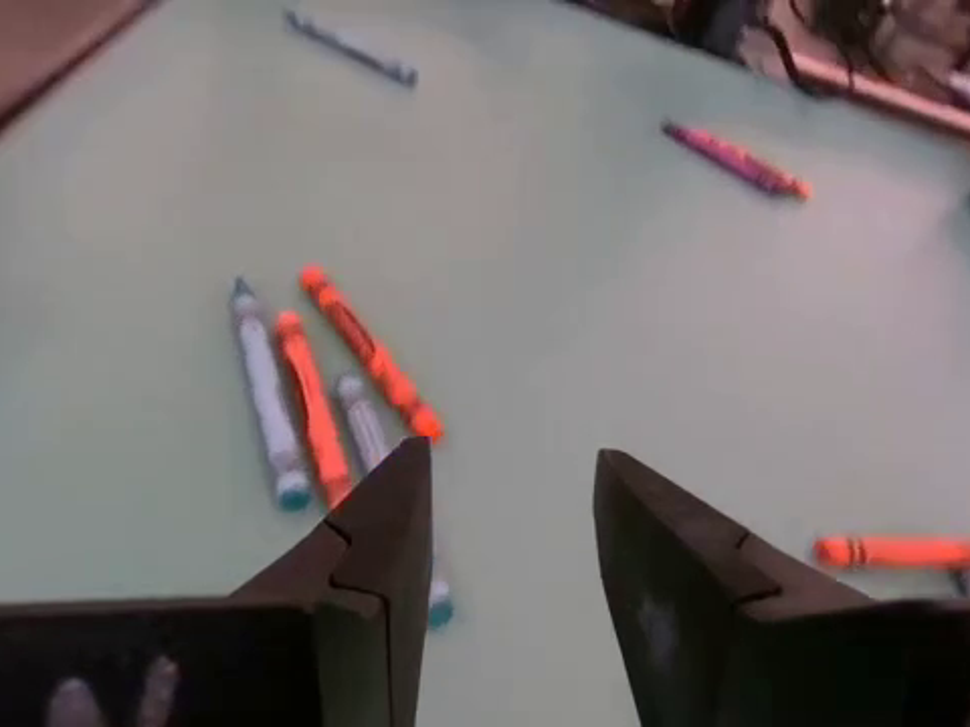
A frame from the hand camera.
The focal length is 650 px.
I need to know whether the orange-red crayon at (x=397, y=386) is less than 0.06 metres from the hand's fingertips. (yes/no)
no

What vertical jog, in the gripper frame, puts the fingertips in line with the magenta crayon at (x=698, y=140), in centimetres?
4.5 centimetres up

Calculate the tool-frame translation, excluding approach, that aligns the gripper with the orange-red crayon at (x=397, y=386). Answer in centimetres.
3.1 centimetres to the left, then 2.6 centimetres down

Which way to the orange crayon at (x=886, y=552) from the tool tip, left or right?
right

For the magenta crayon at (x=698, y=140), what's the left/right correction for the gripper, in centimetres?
14.3 centimetres to the right

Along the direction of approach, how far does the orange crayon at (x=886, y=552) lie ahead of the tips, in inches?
3.6 inches

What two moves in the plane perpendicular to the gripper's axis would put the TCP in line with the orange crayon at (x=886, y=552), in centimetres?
13.8 centimetres to the right, then 8.4 centimetres down

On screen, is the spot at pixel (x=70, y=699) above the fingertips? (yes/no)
no

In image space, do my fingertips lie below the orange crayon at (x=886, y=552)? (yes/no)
no

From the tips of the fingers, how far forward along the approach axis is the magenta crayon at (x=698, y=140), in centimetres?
34.8 centimetres

